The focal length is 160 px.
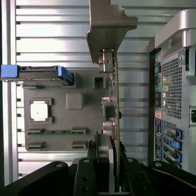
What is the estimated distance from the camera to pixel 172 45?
0.34 m

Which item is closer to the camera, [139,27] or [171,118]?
[171,118]

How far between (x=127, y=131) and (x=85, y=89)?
15.7 centimetres

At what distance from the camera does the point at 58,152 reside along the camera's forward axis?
0.42 meters

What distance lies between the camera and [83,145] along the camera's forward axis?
389 mm

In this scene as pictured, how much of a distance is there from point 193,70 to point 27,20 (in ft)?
1.33

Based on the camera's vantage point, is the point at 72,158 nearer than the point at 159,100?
No

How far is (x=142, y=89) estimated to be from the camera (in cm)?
41.8

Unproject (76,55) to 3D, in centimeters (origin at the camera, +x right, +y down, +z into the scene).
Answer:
(-5.4, -10.9, 41.7)

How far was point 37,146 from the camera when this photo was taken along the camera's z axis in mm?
389

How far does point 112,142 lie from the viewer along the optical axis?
4.99 inches

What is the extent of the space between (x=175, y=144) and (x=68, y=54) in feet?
1.05

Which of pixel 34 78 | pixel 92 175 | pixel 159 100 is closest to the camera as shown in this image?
pixel 92 175

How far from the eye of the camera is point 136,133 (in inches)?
16.50

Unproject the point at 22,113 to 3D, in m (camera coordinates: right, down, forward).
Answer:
(-0.197, 0.041, 0.419)

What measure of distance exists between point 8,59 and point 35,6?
155mm

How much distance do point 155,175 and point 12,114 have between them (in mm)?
411

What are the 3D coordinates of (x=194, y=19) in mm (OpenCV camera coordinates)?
(150, -122, 249)

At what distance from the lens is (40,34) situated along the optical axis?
417mm

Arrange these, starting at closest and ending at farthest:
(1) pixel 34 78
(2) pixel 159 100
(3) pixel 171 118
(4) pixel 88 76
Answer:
(1) pixel 34 78 → (3) pixel 171 118 → (2) pixel 159 100 → (4) pixel 88 76

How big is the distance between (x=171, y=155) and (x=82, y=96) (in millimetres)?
229

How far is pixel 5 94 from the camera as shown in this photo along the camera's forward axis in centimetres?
41.5

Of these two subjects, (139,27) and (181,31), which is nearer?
(181,31)
